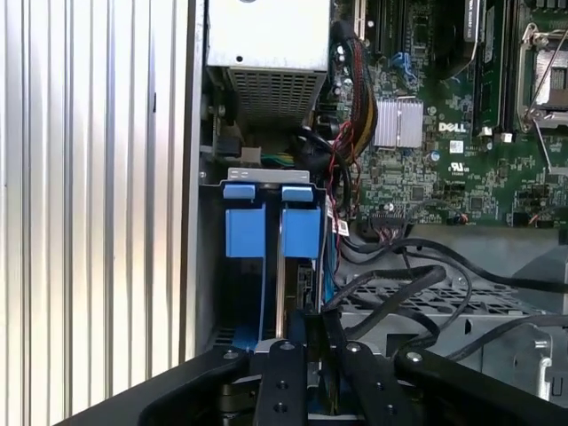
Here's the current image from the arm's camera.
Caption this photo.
A black gripper reaches into an open Dell computer with blue plastic parts, dark cables and a green circuit board.
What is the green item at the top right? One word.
Motherboard
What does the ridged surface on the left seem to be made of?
It looks like silvery metal, possibly aluminium.
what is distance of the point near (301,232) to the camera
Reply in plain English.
Its depth is about 191 mm.
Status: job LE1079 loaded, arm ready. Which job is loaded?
The loaded job is LE1079.
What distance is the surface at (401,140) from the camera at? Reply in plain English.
323 mm.
